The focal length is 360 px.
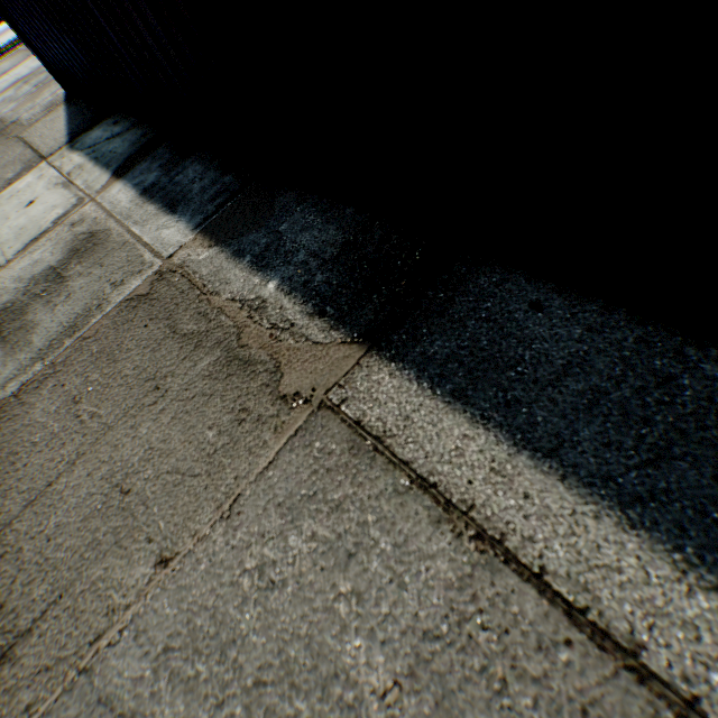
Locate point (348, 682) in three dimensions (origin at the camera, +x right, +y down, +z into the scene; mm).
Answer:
(-37, 1115, 1236)

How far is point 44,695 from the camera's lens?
150 cm

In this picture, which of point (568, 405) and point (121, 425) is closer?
point (568, 405)

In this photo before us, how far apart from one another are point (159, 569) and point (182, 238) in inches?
95.3

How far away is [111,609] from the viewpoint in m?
1.60

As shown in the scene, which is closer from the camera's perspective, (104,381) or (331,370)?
(331,370)

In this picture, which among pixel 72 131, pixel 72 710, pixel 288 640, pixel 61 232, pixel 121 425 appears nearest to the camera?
pixel 288 640

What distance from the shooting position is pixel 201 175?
3.41 meters

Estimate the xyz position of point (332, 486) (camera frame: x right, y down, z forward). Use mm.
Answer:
(-117, 563, 1588)

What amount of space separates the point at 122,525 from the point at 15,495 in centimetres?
88

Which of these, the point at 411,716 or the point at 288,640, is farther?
the point at 288,640

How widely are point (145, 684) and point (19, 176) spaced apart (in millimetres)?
6426

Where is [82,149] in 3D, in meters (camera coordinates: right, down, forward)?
(-3.65, -2.76, 4.73)

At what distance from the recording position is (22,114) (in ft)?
21.7

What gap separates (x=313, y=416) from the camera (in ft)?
5.86

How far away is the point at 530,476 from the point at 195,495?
152 centimetres

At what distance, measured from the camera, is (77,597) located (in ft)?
5.49

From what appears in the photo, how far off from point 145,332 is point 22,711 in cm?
193

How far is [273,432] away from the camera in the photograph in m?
1.81

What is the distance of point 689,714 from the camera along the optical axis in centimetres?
99

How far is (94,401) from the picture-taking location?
7.52 feet

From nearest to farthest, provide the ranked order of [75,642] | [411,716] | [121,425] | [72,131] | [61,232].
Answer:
[411,716] → [75,642] → [121,425] → [61,232] → [72,131]

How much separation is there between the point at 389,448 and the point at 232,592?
2.89ft
